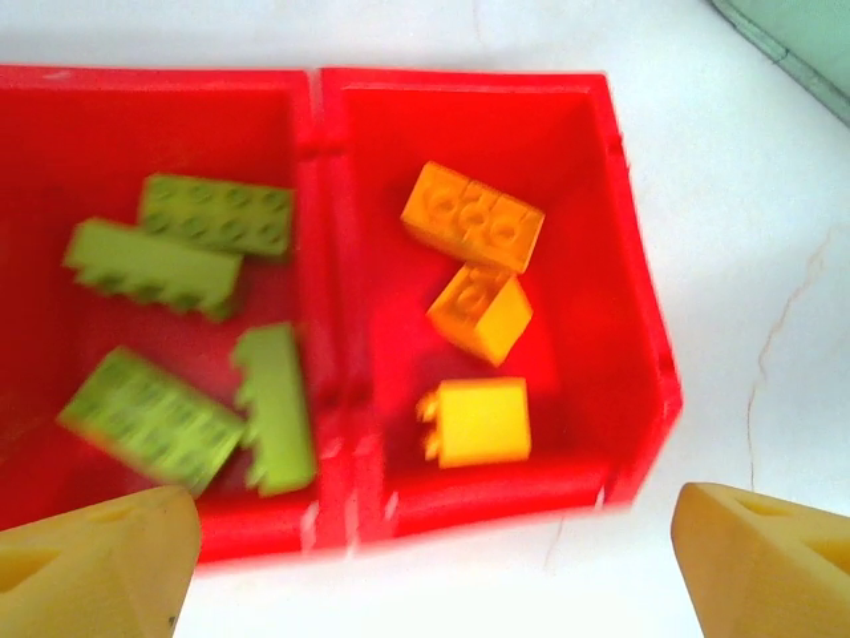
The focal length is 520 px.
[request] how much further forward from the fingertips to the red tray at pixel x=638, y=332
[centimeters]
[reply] 11.1 cm.
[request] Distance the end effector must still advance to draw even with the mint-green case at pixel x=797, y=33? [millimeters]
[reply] Still 292 mm.
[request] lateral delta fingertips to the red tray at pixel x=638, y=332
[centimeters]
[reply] 8.0 cm to the right, roughly.
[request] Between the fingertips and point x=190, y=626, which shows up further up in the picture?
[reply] The fingertips are further up in the picture.
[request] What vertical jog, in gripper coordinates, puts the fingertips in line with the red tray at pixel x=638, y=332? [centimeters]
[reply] For the arm to point straight at the red tray at pixel x=638, y=332, its up/down shift in gripper coordinates is 2.0 cm down.
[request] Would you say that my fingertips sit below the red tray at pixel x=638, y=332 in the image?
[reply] Yes.
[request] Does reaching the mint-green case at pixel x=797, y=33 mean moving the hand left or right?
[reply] It's right for the mint-green case at pixel x=797, y=33.
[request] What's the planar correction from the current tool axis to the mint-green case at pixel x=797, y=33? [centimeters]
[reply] You'd move 22.3 cm to the right and 9.2 cm up.
